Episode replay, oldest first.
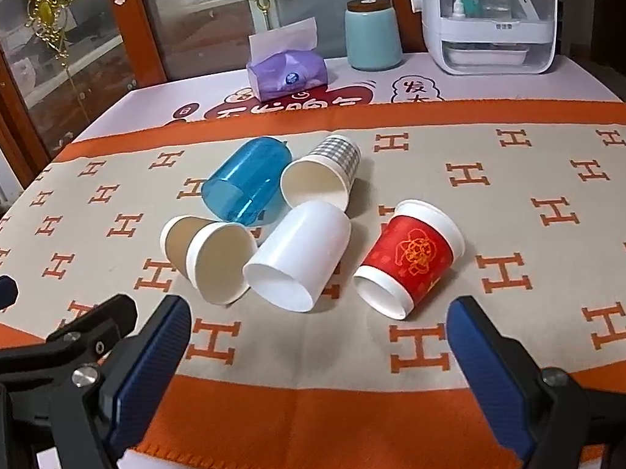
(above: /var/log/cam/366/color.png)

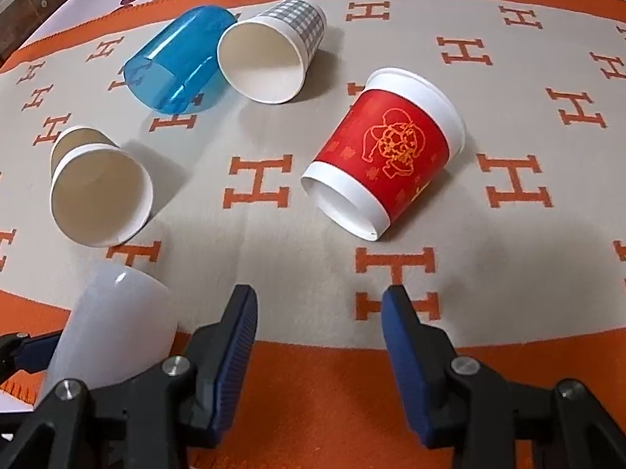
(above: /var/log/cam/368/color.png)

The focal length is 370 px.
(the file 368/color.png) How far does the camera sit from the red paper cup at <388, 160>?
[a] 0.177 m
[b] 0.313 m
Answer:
a
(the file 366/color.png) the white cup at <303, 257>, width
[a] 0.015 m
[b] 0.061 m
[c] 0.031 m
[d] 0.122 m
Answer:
b
